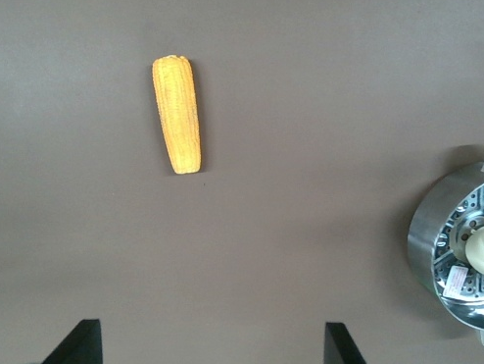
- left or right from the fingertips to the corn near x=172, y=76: Left.
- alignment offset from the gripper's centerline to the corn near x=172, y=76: 7 cm to the left, then 17 cm up.
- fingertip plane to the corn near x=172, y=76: 34 cm.
